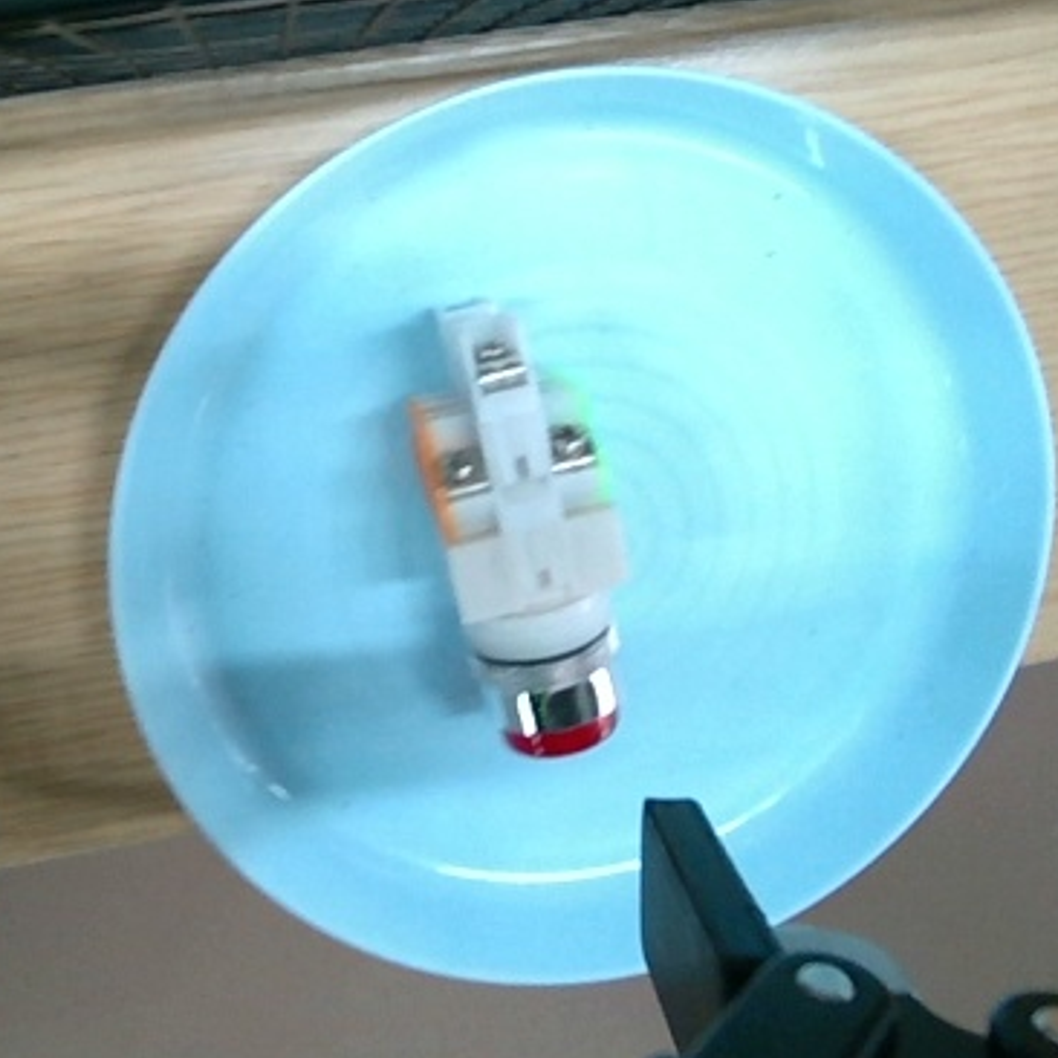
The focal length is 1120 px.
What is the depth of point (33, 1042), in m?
0.431
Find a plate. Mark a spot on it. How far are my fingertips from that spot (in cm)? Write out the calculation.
Where the fingertips would meet: pixel (317, 829), depth ≈ 16.4 cm
Plate: pixel (793, 336), depth ≈ 22.3 cm
Ahead = object depth − fingertip depth = 22.3 − 16.4 = 5.9 cm
Right of the fingertips ≈ 9.1 cm
Down from the fingertips ≈ -7.6 cm
Total distance = √(ahead² + right² + down²) = √(5.9² + 9.1² + (-7.6)²) = 13.2 cm
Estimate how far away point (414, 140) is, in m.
0.193
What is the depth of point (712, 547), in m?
0.233
